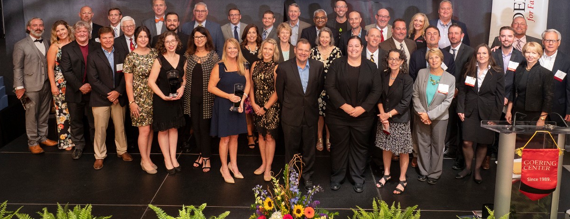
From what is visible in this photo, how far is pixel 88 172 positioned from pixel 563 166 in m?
5.22

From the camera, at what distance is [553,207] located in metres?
4.03

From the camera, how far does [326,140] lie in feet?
21.9

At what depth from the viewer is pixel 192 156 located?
20.8ft

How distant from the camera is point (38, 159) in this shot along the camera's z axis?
20.5 feet

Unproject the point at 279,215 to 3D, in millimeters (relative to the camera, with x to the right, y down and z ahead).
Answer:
(-36, 644, 3329)

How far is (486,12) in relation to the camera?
7.66 m

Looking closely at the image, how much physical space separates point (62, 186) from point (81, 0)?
346 cm

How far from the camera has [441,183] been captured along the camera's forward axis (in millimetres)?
5541

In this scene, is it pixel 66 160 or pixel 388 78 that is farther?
pixel 66 160

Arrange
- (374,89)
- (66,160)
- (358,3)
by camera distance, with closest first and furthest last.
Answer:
(374,89), (66,160), (358,3)

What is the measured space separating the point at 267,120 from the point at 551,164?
2580 millimetres

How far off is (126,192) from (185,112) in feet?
3.31

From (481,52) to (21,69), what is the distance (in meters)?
5.11

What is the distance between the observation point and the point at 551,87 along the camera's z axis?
5617 millimetres

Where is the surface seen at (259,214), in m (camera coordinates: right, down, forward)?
(-0.16, 0.67, 3.49)

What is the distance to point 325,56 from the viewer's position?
18.8 ft

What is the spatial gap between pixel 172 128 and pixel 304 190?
4.99ft

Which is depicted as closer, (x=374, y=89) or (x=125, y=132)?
(x=374, y=89)

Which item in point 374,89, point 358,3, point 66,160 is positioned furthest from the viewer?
point 358,3

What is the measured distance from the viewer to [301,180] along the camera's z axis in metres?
5.56

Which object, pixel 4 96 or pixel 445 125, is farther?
pixel 4 96

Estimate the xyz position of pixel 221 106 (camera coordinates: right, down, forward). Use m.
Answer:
(-0.62, -0.03, 5.33)
